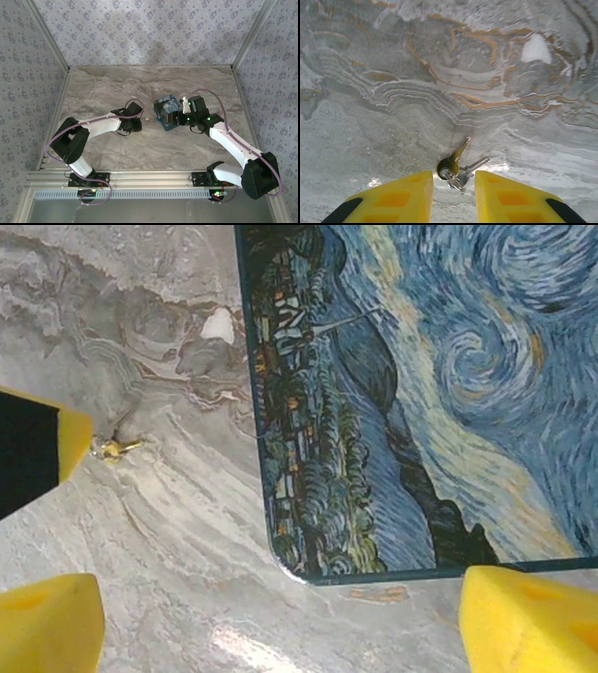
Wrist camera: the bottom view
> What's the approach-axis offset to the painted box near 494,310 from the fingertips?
Projected onto the approach axis, the distance from the fingertips to the painted box near 494,310 comes to 6.5 centimeters.
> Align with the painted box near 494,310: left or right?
Relative to the gripper, the painted box near 494,310 is on the right.
